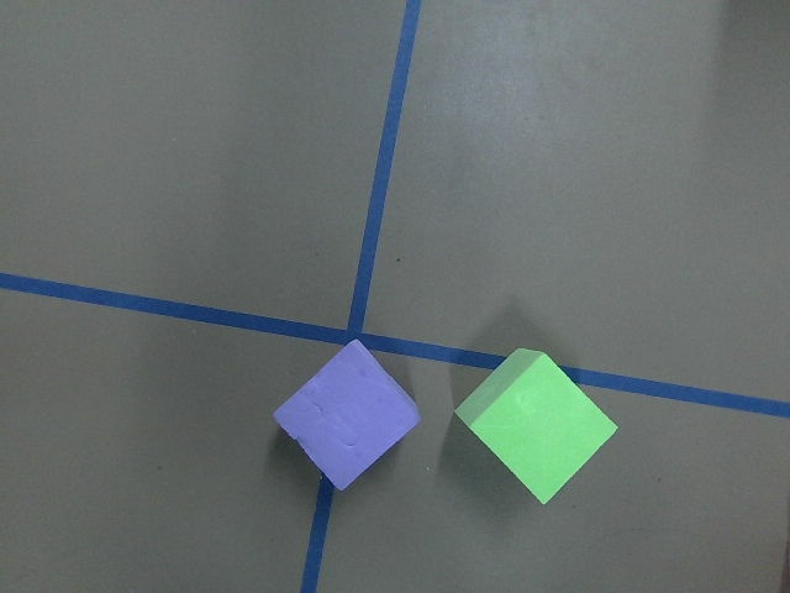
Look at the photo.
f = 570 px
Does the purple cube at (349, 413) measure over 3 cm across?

yes

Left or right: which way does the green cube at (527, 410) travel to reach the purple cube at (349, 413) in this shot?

left

